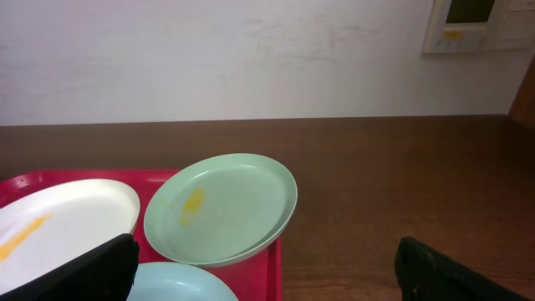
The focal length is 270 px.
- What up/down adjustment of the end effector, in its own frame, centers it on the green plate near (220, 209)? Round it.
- In the gripper's own frame, the vertical correction needed to align with the green plate near (220, 209) is 14 cm down.
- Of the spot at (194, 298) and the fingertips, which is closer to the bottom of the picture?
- The spot at (194, 298) is nearer the bottom of the picture than the fingertips.
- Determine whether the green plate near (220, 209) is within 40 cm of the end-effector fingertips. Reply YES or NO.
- YES
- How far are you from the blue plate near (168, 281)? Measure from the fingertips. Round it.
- 21 cm away.
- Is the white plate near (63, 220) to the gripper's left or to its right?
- Looks like left.
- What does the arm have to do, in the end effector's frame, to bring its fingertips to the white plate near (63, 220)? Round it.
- Shift 26 cm to the left, 16 cm down and 20 cm forward.
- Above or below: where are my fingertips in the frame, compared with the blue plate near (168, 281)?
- The fingertips appear above the blue plate near (168, 281) in the frame.
